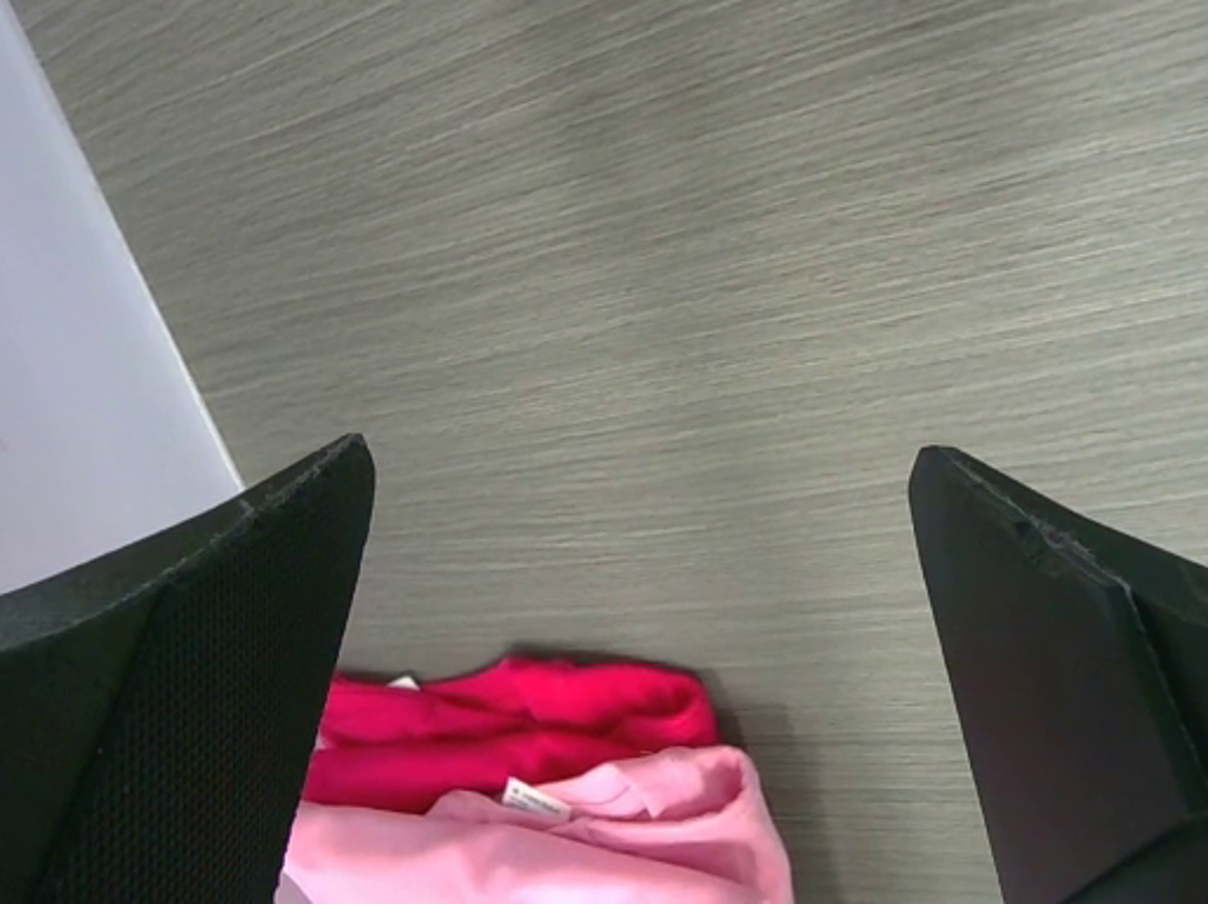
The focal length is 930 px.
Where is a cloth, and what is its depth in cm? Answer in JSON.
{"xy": [535, 721], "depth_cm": 41.5}
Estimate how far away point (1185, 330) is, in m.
0.273
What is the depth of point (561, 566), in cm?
39.1
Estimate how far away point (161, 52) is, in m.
0.360
